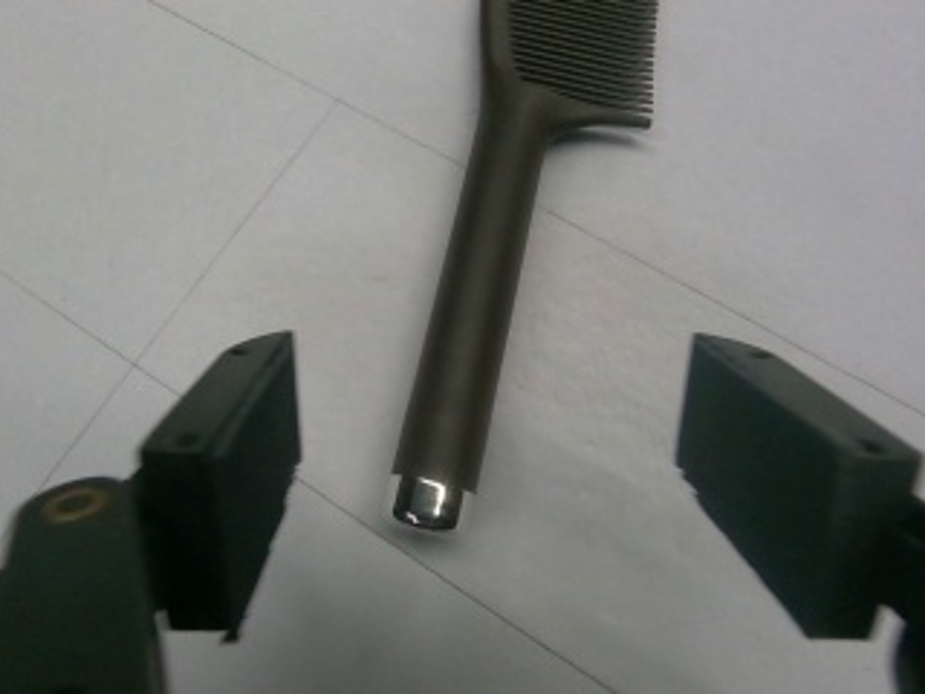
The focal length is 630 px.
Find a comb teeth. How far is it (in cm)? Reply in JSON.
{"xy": [579, 39], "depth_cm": 17.4}
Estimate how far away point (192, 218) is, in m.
0.173
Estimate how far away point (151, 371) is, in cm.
16.3
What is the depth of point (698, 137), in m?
0.171
